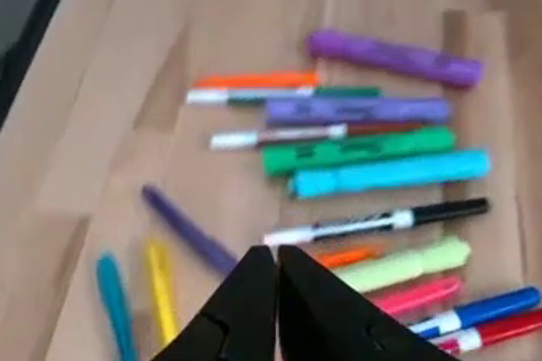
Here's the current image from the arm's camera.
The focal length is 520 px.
- Which direction should the gripper move sideways to give the purple marker seen at <414, 61> a wide berth?
- left
- In the picture, would the blue marker seen at <432, 169> be moved right or left to get to the yellow marker seen at <157, 255>?
- left
- With the purple marker seen at <414, 61> as the fixed target, is the blue marker seen at <432, 169> moved down or up in the image?
- up
- In the image, is the purple marker seen at <414, 61> up or down from the yellow marker seen at <157, 255>?
- up
